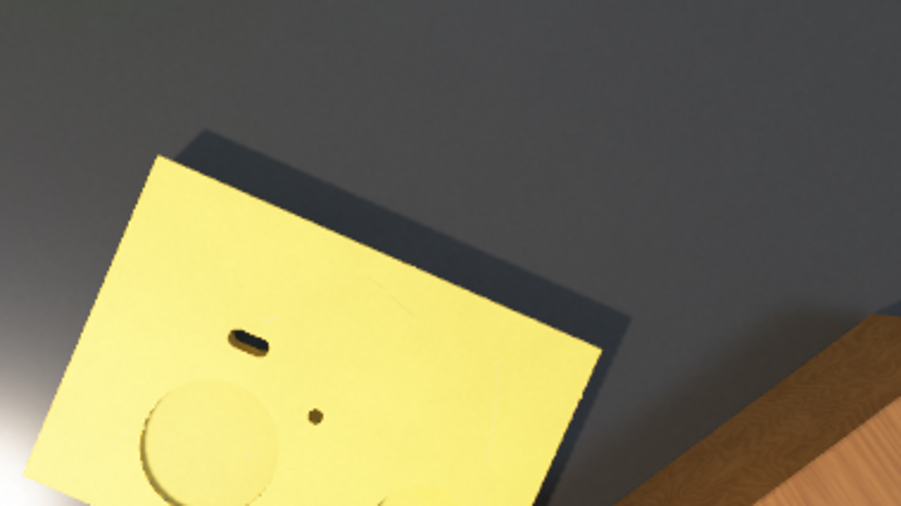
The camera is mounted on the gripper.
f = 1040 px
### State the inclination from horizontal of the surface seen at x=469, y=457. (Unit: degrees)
0

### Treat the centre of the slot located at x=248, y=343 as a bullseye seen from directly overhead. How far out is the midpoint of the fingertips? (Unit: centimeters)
4

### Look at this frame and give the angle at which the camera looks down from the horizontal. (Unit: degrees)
83

